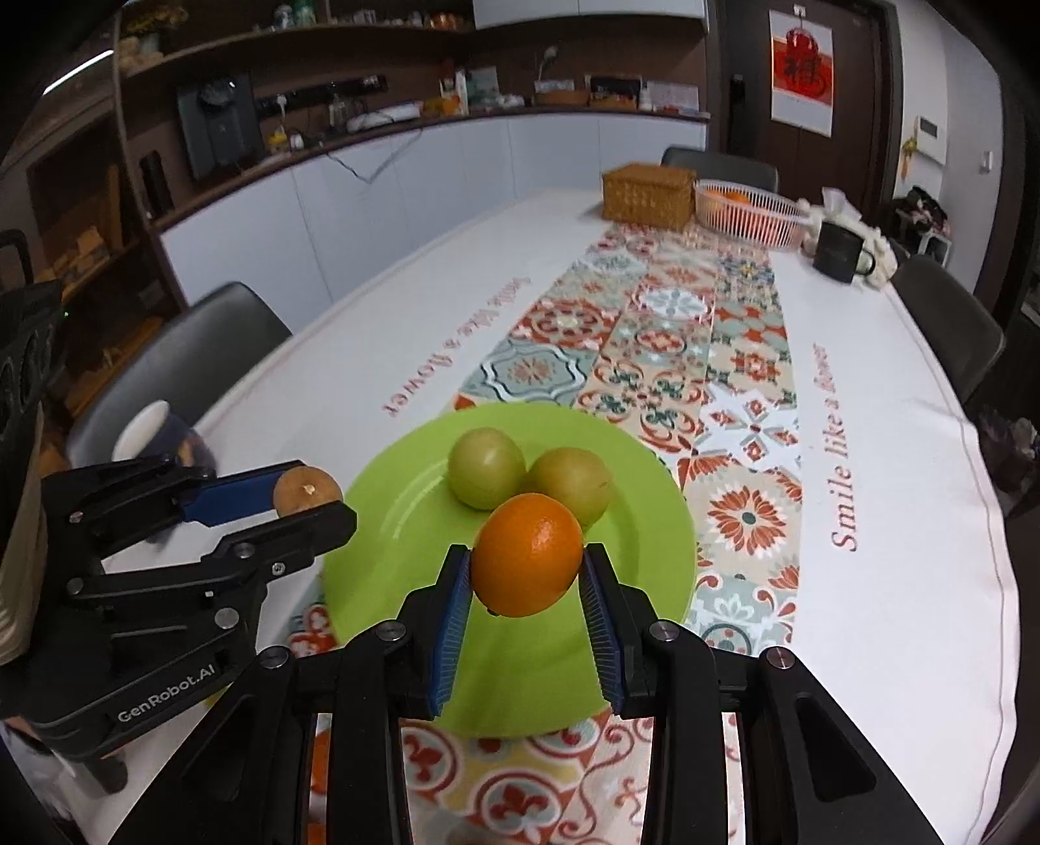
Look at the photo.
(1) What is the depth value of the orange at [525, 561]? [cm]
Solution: It's roughly 10.2 cm from the lens.
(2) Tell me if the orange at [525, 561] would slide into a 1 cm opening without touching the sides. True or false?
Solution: false
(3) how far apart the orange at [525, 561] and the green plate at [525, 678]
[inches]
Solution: Looks like 4.2 in.
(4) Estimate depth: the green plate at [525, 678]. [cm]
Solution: I'd say 17.1 cm.
